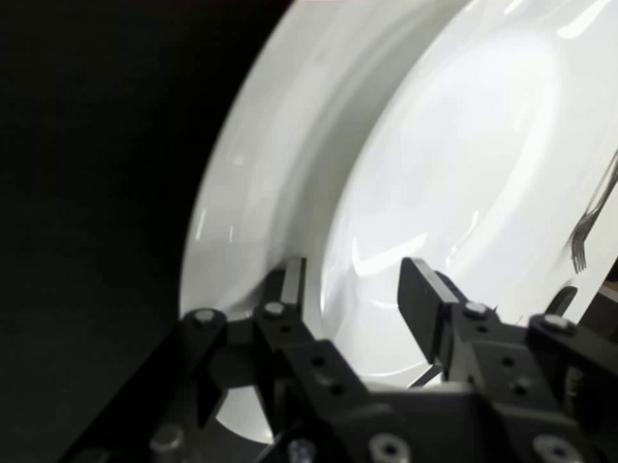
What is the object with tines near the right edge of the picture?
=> It is a fork.
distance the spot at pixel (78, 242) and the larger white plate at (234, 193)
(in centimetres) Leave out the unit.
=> 4.5
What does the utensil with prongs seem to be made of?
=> Shiny metal
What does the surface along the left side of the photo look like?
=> Plain and very dark
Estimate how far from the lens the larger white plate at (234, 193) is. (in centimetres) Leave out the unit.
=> 13.1
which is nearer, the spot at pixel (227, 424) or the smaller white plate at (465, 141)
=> spot at pixel (227, 424)
